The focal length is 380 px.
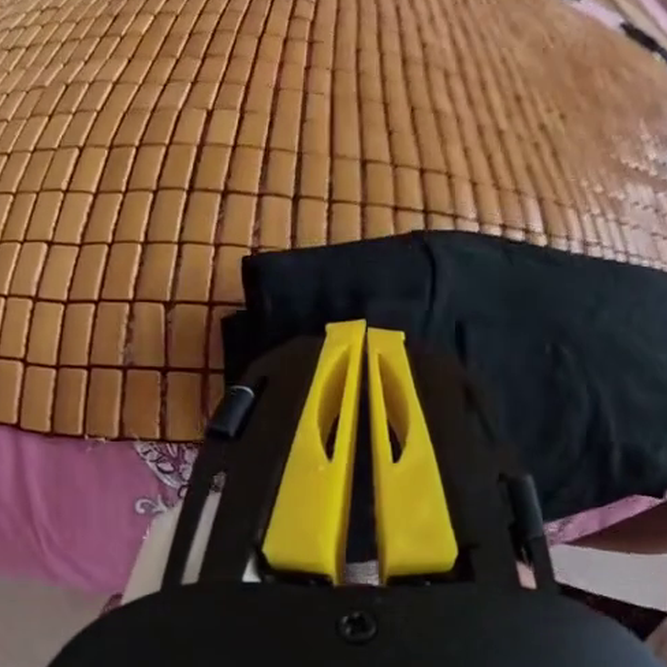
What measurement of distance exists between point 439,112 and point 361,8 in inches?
9.20

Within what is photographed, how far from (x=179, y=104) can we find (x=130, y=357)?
0.257 m

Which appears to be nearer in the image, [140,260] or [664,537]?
[140,260]

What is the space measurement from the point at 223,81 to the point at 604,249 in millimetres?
491

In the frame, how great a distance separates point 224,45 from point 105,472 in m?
0.455

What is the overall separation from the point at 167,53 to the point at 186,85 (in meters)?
0.078

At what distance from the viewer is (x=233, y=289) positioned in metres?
0.293

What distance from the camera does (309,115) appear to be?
359 millimetres

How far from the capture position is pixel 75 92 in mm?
321

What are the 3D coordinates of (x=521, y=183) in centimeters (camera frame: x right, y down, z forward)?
(21.8, -17.6, 39.6)

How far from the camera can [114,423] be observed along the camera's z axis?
25.1cm

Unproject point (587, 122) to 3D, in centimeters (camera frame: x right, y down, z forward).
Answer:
(41.3, -35.3, 49.1)

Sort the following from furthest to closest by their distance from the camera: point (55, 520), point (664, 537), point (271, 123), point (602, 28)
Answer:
point (602, 28), point (664, 537), point (271, 123), point (55, 520)

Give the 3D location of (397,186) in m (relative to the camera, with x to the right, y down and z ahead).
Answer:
(0.059, -0.141, 0.350)

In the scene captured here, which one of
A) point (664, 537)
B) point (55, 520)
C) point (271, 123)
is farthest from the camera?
point (664, 537)

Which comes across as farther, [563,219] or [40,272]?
[563,219]

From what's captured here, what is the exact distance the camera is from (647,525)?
22.42 inches

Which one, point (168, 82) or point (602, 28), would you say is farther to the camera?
point (602, 28)

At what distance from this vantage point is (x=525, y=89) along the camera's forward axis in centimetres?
47.0

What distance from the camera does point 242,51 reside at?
1.226 ft

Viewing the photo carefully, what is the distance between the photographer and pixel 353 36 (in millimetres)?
417

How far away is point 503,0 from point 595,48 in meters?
0.263

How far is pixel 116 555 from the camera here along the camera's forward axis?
24.1 cm
